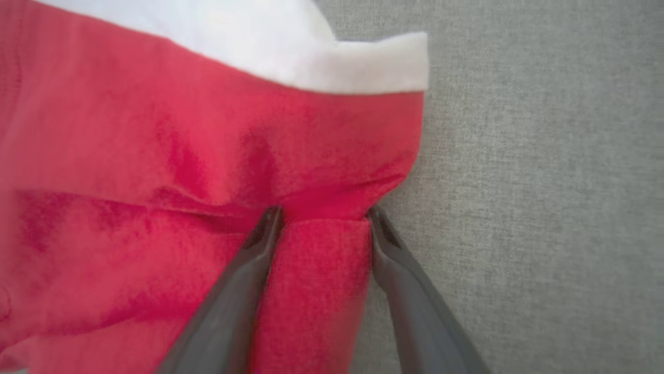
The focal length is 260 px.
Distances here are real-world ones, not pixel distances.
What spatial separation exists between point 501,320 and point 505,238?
0.089 feet

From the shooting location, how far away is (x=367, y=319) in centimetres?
9.0

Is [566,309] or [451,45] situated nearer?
[566,309]

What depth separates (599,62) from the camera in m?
0.09

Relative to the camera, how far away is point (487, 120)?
9.3 cm

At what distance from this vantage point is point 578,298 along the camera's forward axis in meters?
0.08

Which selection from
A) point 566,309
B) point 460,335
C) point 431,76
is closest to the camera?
point 460,335

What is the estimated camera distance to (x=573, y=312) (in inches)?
3.07

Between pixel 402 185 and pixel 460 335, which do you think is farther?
pixel 402 185

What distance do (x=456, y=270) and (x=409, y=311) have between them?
31mm

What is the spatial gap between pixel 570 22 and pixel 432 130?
0.236 feet

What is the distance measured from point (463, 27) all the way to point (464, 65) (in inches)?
0.72

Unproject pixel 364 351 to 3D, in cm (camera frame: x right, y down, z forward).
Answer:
(1.2, 5.2, 8.8)

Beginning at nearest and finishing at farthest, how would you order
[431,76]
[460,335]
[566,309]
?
[460,335], [566,309], [431,76]

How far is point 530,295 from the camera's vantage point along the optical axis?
0.08 metres

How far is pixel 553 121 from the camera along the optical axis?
0.09 metres

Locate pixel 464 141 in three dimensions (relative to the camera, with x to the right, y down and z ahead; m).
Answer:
(0.049, -0.024, 0.093)

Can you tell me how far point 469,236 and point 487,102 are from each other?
0.168ft

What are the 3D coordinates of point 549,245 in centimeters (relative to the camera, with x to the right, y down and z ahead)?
(7.3, 1.3, 8.2)

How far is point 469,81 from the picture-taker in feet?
0.32

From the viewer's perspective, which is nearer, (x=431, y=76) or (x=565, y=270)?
(x=565, y=270)

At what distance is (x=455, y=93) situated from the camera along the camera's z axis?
0.10m

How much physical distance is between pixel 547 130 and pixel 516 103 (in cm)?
1.5
